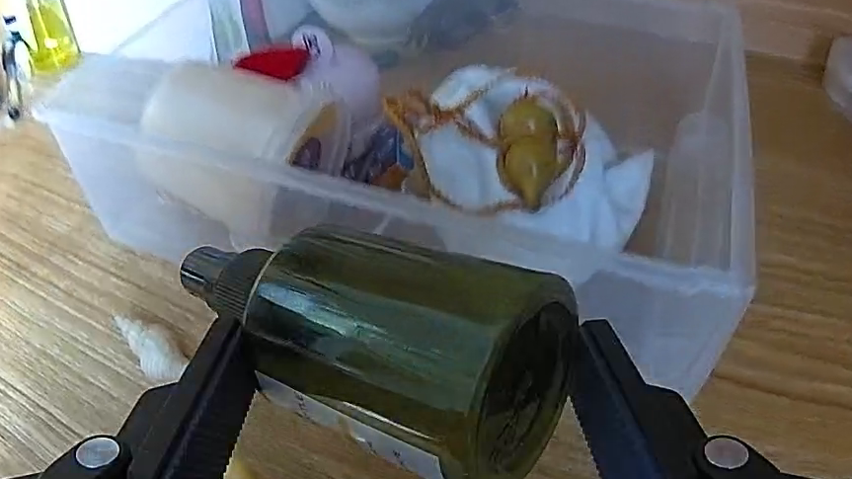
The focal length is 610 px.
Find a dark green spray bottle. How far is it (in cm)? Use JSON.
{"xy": [435, 356], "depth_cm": 9.2}
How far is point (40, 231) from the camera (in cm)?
26.2
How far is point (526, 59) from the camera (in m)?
0.284
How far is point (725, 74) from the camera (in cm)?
21.0
